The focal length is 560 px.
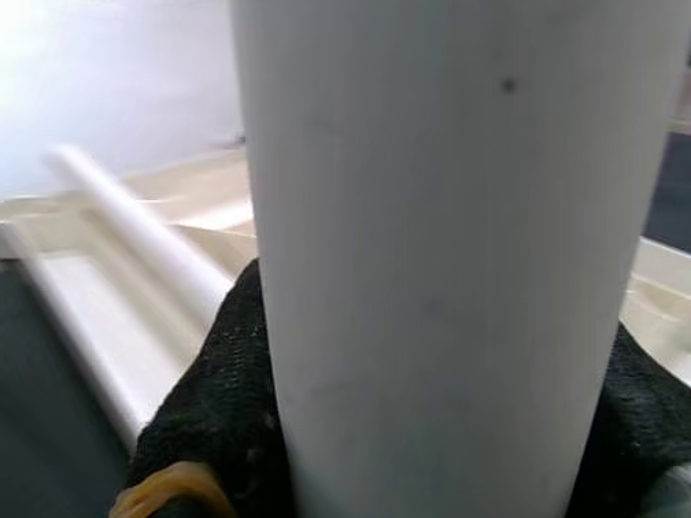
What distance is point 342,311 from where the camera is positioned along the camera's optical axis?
5.0 centimetres

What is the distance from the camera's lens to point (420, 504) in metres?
0.053

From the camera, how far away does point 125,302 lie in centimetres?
29.5

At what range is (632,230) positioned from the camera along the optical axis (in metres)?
0.053

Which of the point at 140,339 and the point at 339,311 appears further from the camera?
the point at 140,339

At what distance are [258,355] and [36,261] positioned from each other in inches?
13.17

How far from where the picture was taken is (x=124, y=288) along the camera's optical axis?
1.000ft

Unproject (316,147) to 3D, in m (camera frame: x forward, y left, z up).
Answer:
(0.048, 0.003, 0.010)

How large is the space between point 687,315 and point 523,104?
0.235 m

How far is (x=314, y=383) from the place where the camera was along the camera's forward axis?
5.2cm

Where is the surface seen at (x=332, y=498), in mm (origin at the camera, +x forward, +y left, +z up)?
(56, 1, -25)

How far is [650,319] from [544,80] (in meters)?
0.232

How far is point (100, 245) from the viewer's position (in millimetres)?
347

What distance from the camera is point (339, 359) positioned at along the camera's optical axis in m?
0.051

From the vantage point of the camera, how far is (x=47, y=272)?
33.2cm

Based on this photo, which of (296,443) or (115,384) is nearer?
(296,443)

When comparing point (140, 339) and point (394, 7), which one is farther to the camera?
point (140, 339)

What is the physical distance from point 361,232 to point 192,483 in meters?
0.029

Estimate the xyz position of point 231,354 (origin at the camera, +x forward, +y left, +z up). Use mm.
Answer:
(64, 13, -11)

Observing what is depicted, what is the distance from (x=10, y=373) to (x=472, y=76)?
30.2 centimetres

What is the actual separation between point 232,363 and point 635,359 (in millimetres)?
47
